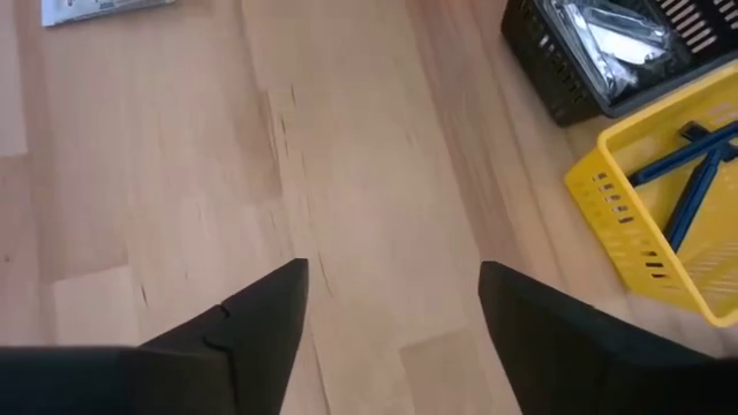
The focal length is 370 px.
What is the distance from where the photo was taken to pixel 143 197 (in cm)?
22.0

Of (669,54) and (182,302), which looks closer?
(182,302)

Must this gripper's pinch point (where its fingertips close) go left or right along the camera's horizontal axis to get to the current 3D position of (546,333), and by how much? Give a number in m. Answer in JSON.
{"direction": "right", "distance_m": 0.026}

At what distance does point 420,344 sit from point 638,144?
0.670 ft

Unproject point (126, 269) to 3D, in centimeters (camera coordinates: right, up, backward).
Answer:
(-13.6, -3.3, -21.1)

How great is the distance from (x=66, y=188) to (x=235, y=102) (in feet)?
0.36

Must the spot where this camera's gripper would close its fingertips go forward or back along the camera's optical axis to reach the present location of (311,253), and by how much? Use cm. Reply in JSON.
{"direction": "forward", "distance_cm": 11.6}

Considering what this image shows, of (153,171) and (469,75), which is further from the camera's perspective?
(469,75)

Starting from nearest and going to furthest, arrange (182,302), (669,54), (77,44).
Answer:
(182,302)
(77,44)
(669,54)

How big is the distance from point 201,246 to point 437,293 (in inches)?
5.63

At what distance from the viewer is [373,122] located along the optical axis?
0.25m

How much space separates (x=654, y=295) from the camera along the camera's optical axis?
21.6cm

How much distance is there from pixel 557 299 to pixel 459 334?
15.6cm

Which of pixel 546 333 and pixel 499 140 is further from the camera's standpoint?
pixel 499 140

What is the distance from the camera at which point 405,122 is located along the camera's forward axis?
24.9 centimetres

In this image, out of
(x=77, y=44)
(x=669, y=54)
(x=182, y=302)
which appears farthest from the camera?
(x=669, y=54)

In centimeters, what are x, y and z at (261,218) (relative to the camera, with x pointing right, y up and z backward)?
(-6.3, -0.5, -22.6)

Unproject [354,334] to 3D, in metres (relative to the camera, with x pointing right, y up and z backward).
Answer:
(-0.007, -0.072, -0.218)

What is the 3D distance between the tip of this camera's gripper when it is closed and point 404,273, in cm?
12.2

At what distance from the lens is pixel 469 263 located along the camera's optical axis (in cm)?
23.4

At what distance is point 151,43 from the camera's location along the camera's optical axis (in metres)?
0.24

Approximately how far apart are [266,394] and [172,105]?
0.706 feet

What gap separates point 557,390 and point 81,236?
24.4cm

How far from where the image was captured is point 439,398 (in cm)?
21.6

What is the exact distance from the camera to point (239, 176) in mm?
229

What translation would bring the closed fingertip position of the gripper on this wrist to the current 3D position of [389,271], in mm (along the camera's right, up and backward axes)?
(3, -19, -119)

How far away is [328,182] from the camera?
235 millimetres
